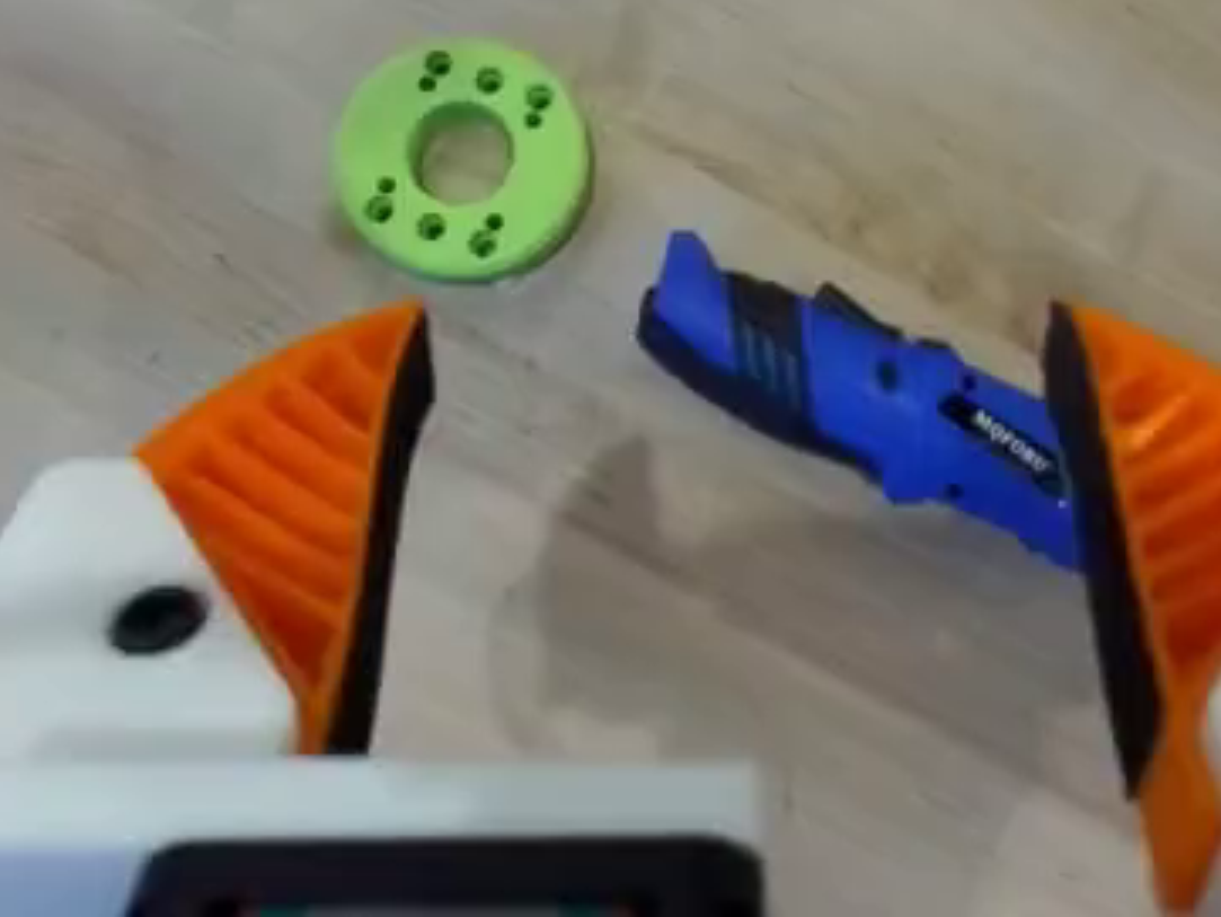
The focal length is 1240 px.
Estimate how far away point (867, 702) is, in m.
0.43
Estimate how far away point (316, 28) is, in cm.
46.2
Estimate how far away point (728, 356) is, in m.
0.41
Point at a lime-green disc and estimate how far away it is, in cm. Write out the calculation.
Position in the image: (454, 82)
Opposite edges: (336, 160), (590, 160)
Apparent size = 590 - 336 = 254 px
Physical size ~ 8.8 cm
Depth = focal length * physical size / apparent size = 1240 * 8.8 / 254 = 43.0 cm
